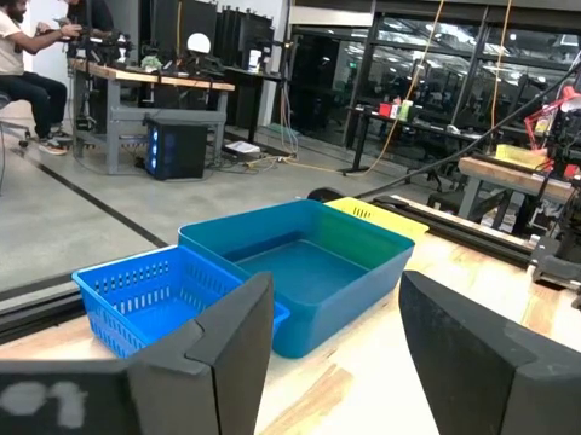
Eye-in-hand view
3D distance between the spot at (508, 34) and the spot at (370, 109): 157 cm
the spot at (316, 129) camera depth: 520 cm
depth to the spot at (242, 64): 374 cm
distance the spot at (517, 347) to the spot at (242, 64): 400 cm
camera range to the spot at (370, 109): 427 cm
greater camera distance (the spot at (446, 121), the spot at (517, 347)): the spot at (446, 121)
